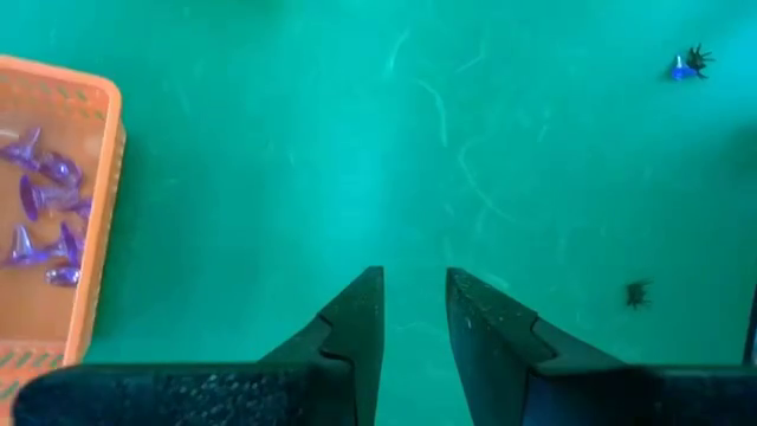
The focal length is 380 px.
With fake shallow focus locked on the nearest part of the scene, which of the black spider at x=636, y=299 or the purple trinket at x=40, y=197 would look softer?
the black spider
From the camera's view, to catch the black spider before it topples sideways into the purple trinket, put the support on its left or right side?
left
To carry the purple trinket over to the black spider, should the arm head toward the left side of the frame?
no
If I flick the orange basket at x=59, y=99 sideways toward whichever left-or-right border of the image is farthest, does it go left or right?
right
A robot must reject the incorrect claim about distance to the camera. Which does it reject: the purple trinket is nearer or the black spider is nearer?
the black spider is nearer
